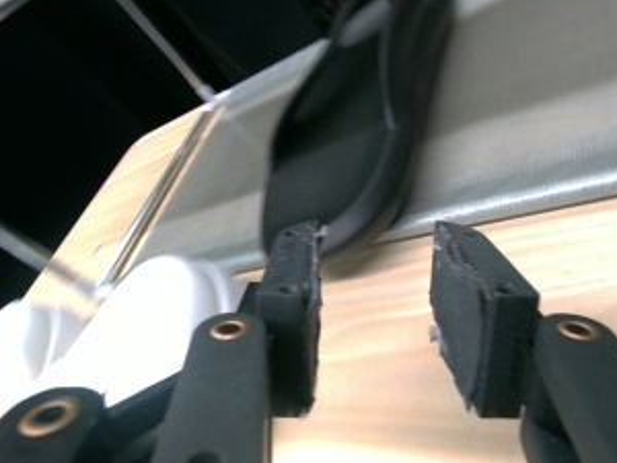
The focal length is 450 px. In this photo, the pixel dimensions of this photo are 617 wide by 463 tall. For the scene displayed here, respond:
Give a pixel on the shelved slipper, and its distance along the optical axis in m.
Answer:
(365, 114), 0.241 m

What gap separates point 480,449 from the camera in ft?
0.46

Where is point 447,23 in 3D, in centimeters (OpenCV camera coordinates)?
(9.6, -14.3, 30.1)

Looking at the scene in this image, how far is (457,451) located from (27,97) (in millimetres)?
1496

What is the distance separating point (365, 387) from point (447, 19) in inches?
9.95

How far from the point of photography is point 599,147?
0.571 feet

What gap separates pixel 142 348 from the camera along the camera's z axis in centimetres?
19.0

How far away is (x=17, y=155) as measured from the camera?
1248 mm

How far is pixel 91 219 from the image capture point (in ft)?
1.76

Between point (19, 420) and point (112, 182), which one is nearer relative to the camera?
point (19, 420)

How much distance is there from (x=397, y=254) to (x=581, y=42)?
5.79 inches

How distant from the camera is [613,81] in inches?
7.56

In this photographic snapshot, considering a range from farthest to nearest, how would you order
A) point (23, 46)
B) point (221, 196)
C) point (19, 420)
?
point (23, 46) → point (221, 196) → point (19, 420)

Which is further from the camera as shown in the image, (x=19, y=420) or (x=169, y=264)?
(x=169, y=264)

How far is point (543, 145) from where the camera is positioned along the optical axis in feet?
0.63

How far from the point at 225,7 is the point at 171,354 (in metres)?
1.63

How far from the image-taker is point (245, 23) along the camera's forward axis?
5.264ft

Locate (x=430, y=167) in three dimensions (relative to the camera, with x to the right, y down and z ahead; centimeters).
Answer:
(6.3, -3.3, 22.6)
